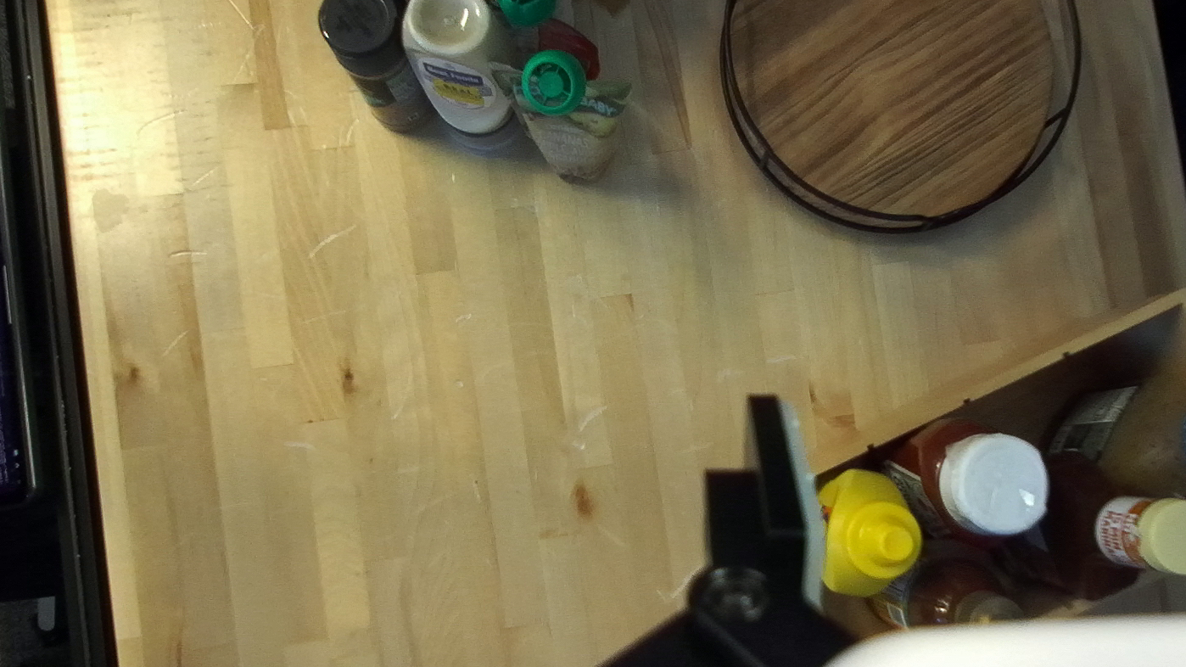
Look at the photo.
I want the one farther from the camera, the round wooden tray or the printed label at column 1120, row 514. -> round wooden tray
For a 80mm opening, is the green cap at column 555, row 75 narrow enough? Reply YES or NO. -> YES
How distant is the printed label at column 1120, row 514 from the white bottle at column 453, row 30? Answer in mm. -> 426
